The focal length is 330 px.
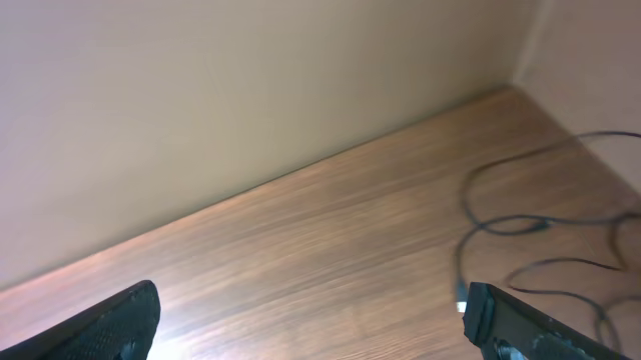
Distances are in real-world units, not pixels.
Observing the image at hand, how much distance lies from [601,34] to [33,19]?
2.430ft

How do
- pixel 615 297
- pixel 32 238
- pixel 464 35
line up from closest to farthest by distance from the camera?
pixel 615 297 < pixel 464 35 < pixel 32 238

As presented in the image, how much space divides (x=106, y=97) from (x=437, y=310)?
22.15 inches

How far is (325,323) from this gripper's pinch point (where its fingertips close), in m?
0.45

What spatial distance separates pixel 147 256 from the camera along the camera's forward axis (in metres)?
0.64

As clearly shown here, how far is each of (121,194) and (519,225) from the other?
2.267 ft

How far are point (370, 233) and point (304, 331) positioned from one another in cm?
19.3

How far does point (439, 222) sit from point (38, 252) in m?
0.77

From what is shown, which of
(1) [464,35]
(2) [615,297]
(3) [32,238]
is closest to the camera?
(2) [615,297]

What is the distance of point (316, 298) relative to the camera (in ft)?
1.74

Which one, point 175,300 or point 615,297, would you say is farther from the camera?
point 175,300

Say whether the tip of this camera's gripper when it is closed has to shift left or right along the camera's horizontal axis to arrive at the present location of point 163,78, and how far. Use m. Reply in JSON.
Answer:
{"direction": "left", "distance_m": 0.213}

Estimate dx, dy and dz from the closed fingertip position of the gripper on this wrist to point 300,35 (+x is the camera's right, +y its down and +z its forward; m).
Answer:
(-0.023, -0.242, 0.370)

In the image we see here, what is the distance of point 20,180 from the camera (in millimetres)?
501

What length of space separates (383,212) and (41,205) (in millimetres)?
593

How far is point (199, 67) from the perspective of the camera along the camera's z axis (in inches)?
17.86

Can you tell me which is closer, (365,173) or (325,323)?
(325,323)

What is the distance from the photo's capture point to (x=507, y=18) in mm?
559

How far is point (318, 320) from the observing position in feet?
1.67

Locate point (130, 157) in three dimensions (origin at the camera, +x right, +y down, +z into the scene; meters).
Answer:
(-0.309, -0.036, 0.536)

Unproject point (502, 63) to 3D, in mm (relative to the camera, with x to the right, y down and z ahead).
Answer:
(370, -232, 644)

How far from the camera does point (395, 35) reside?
517 millimetres

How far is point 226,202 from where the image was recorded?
673 millimetres

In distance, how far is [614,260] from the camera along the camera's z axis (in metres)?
0.47

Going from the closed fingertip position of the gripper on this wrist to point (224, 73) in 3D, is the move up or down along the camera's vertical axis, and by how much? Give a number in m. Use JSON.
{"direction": "up", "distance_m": 0.190}

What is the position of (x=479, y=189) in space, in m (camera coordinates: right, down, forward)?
(0.286, 0.018, 0.571)

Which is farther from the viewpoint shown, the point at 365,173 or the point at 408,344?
the point at 365,173
